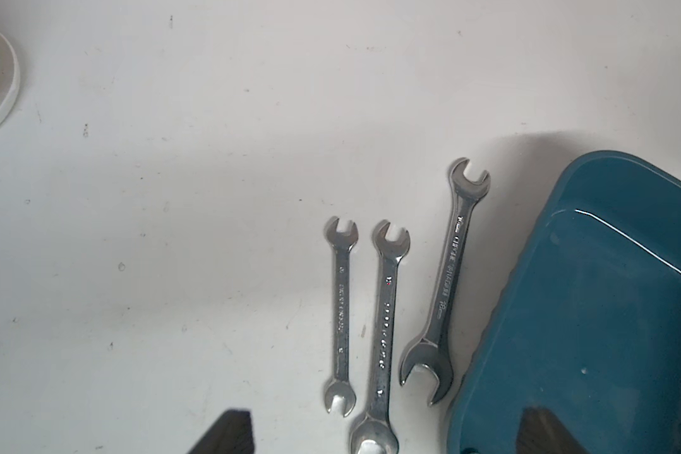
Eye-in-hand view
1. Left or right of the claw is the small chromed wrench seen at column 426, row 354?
right
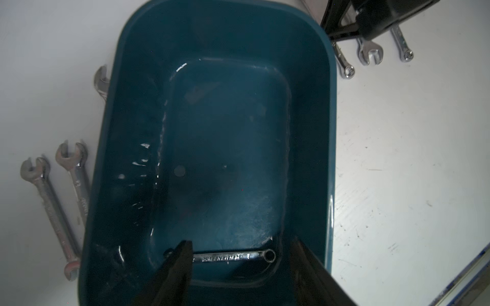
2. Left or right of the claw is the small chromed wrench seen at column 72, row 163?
left
